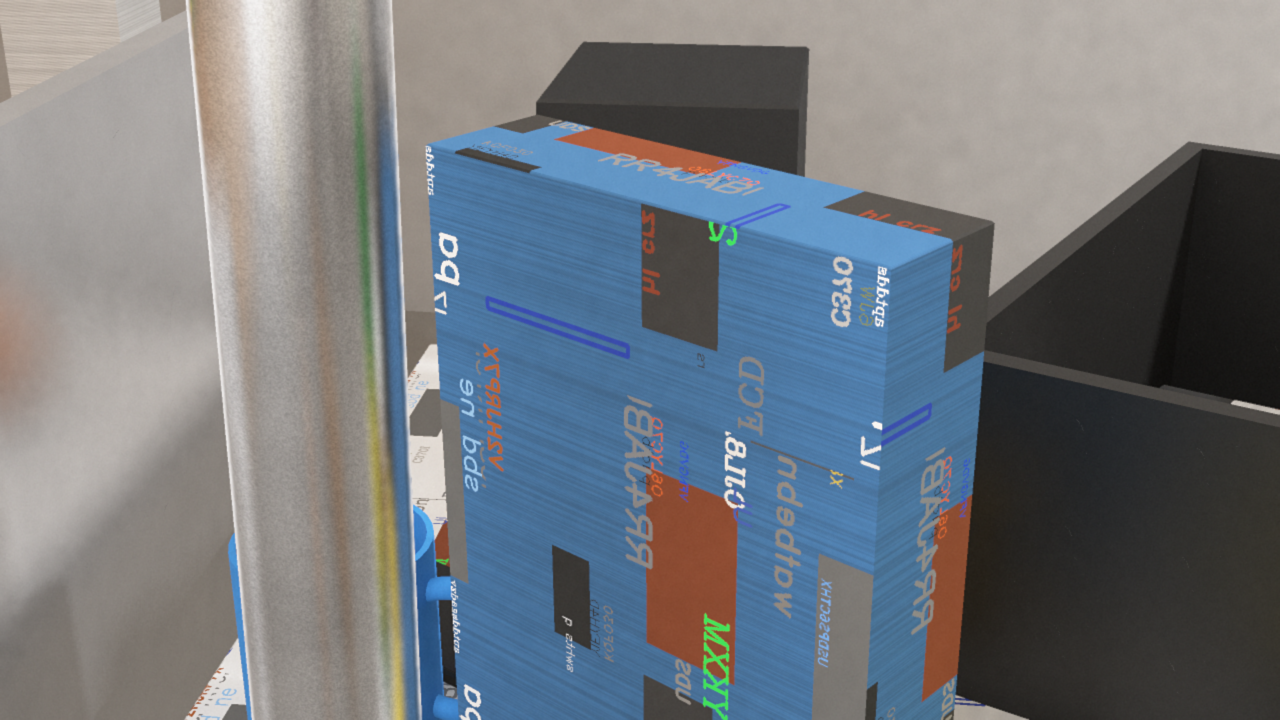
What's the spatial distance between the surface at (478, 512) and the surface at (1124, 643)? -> About 11.5 in
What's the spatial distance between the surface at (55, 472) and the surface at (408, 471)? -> About 16.0 in
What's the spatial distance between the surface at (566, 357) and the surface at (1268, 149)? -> About 106.0 in
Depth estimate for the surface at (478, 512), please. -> About 24.7 in
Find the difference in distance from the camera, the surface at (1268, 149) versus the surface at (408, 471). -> About 100.6 in
